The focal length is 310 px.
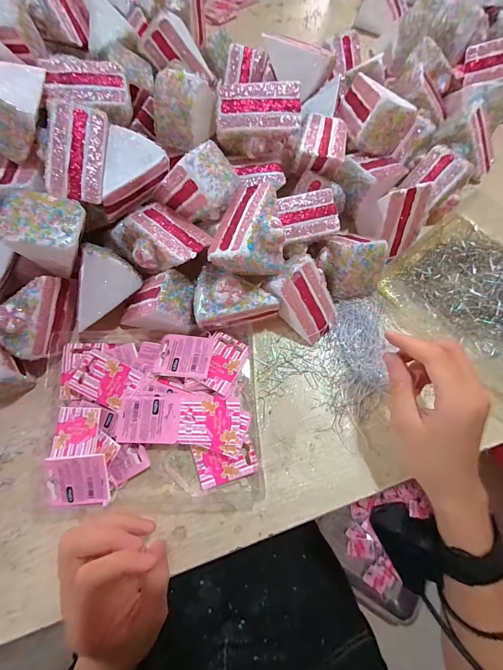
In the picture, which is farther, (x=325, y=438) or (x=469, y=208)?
(x=469, y=208)

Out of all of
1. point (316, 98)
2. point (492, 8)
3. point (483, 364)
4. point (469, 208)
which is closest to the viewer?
point (483, 364)

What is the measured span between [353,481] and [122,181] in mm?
370

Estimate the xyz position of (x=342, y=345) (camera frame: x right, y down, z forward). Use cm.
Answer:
(9.9, 1.1, 34.6)

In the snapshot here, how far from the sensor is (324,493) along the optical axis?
0.304 m

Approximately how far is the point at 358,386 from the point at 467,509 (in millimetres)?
128

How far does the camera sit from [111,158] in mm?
294

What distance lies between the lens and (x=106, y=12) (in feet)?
1.221

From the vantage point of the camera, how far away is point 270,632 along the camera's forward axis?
1.151ft

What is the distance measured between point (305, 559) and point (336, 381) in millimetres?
239

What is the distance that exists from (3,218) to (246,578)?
46.4 centimetres

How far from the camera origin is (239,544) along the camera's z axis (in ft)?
0.941

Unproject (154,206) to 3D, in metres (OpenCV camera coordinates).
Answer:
(-0.104, -0.137, 0.323)

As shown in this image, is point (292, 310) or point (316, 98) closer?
point (292, 310)

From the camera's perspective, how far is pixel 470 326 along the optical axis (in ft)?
1.171

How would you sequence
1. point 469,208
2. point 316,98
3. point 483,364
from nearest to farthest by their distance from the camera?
point 483,364
point 316,98
point 469,208

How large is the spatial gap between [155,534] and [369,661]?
0.287 meters

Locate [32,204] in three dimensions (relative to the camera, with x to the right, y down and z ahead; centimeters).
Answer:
(-19.4, -11.5, 26.2)

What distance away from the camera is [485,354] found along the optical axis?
13.62 inches

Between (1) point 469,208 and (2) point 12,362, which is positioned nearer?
(2) point 12,362

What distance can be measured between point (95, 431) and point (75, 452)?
25mm

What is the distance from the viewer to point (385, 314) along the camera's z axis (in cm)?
36.5

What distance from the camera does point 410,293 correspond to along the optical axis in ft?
1.217
